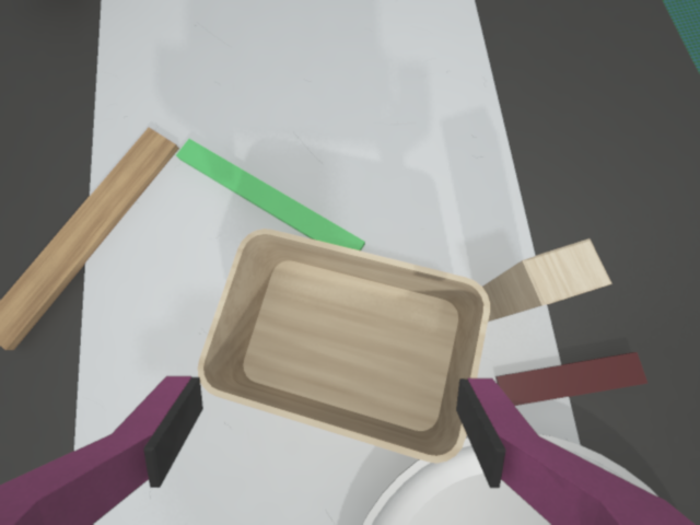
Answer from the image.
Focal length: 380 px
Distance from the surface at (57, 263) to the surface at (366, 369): 17 centimeters
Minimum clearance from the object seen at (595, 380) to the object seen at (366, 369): 2 centimeters
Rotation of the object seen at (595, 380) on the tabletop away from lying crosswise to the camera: 10°
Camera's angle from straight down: 14°
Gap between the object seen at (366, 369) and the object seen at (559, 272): 1 centimeter
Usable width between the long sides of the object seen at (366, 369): 6 centimeters
